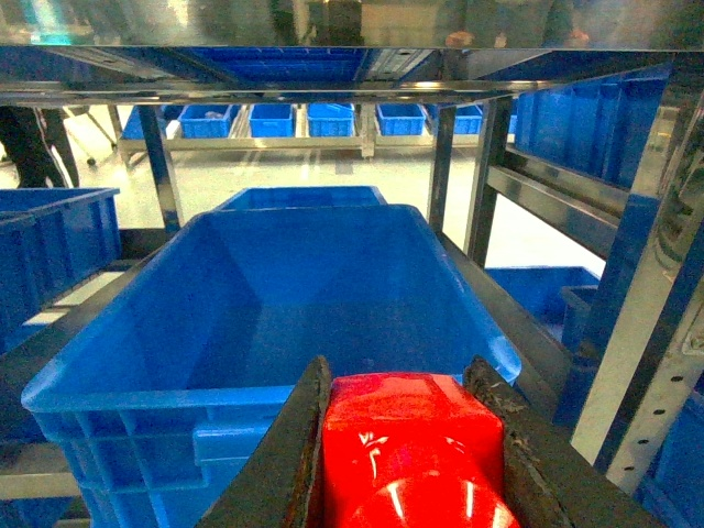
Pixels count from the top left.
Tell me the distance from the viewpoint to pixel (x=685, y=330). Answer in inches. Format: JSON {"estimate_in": 16.7}
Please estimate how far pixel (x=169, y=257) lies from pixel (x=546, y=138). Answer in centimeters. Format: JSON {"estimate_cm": 80.7}
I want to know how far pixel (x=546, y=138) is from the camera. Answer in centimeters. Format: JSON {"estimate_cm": 94.2}
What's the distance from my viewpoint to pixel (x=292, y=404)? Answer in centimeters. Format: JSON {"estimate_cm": 7.6}
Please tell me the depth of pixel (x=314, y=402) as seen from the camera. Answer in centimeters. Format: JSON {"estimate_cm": 7.6}
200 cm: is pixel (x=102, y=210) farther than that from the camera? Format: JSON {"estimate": false}
